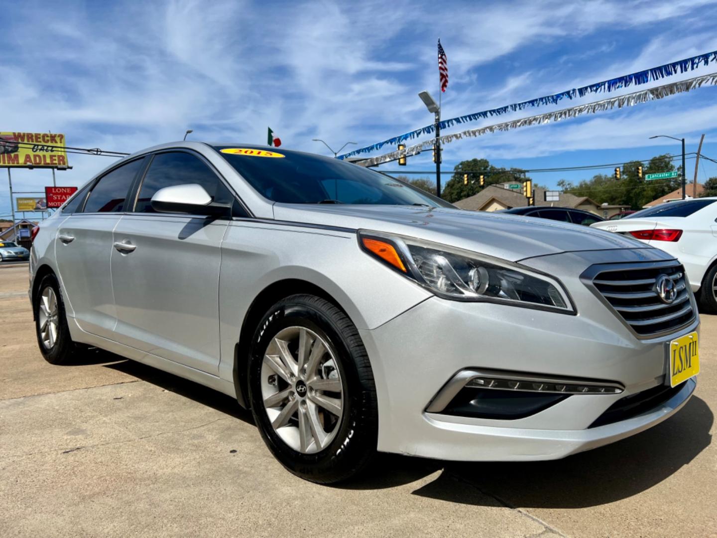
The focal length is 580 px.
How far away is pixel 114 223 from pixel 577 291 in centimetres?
282

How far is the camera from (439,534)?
6.43 ft

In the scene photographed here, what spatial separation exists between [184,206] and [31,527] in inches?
57.9

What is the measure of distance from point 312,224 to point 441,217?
596 millimetres

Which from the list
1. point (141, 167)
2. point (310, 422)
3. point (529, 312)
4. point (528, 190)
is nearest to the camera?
point (529, 312)

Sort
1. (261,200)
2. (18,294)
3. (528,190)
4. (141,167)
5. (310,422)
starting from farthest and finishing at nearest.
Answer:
1. (528,190)
2. (18,294)
3. (141,167)
4. (261,200)
5. (310,422)

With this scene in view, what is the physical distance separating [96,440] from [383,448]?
5.18 ft

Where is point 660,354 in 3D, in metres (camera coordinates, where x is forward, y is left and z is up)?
(2.12, -1.11, -0.32)

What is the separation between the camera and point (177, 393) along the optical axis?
3.64 meters

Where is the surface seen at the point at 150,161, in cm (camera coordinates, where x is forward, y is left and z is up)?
(367, 132, 68)

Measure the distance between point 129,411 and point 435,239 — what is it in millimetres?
2167

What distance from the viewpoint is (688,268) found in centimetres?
645

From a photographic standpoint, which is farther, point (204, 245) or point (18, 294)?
point (18, 294)

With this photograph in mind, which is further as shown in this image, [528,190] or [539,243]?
[528,190]

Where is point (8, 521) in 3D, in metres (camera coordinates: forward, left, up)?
(2.07, 1.25, -0.90)

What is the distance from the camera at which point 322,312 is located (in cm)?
223

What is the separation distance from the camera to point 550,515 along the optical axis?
6.88 feet

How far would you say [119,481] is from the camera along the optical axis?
7.82 feet

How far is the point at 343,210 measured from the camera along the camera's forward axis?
2.61m

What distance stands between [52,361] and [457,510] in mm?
3489

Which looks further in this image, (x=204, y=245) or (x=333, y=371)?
(x=204, y=245)

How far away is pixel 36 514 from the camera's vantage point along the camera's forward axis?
6.98 feet

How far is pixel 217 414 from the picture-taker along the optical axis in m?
3.23
